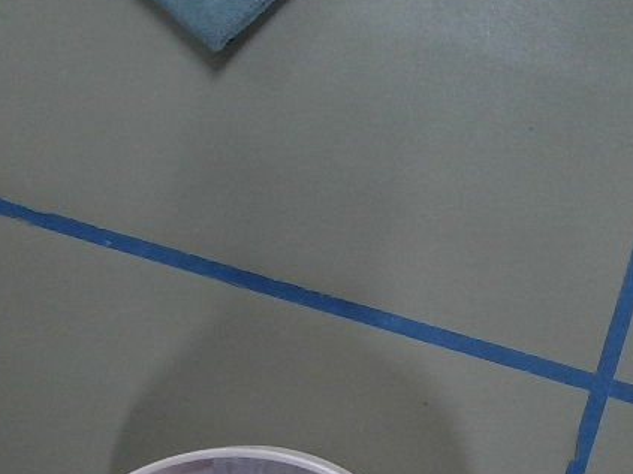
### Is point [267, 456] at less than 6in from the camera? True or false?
False.

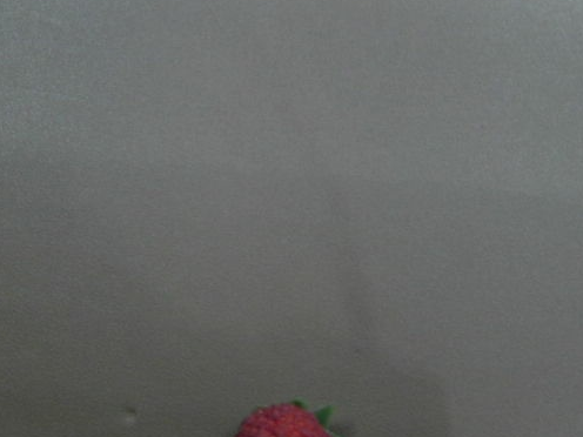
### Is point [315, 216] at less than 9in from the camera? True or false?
True.

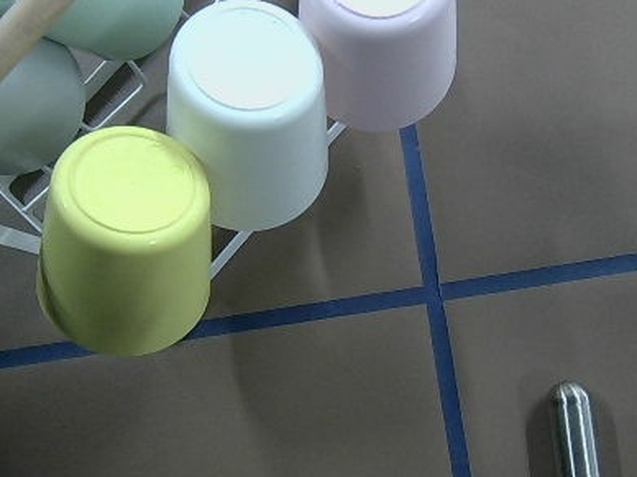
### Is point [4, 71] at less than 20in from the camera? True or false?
True.

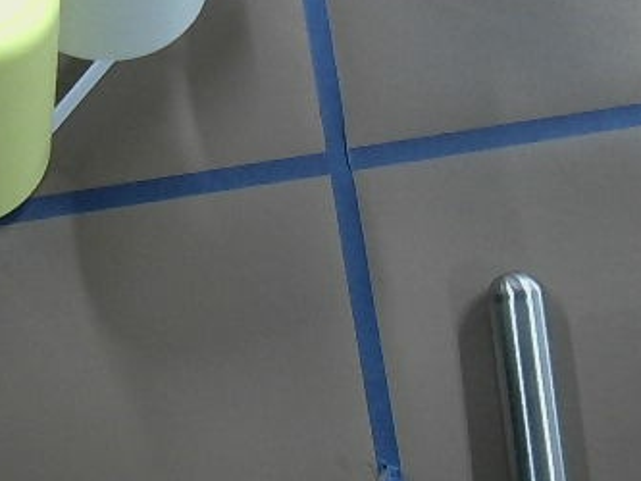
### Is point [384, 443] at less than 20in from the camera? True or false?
True.

